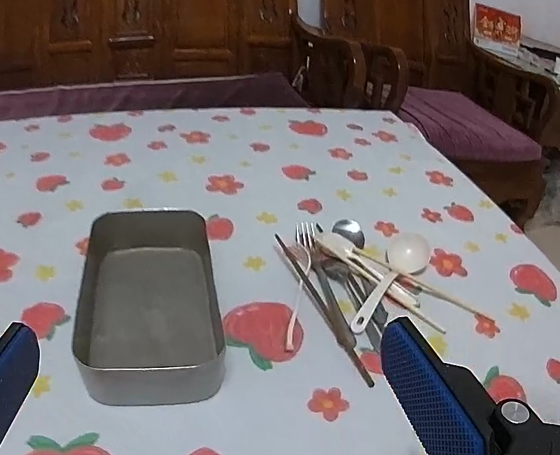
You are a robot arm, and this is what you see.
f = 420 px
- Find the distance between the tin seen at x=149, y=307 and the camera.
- 40 cm
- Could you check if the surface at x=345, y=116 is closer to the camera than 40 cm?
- no
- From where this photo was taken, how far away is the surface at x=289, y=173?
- 67 cm
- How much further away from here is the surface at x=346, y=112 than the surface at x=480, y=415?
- 85 cm
